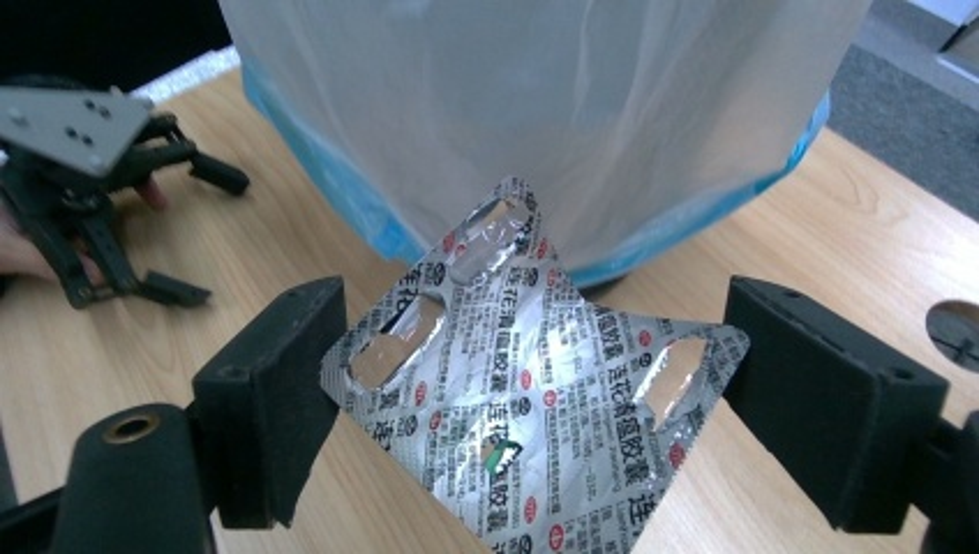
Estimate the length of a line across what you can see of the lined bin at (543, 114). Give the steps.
True size ≈ 24.4 cm
Opposite edges: (289, 143), (809, 143)
Size in pixels = 809 - 289 = 520 px
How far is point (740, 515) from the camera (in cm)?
26.6
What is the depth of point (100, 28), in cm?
100.4
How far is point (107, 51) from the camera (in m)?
1.04
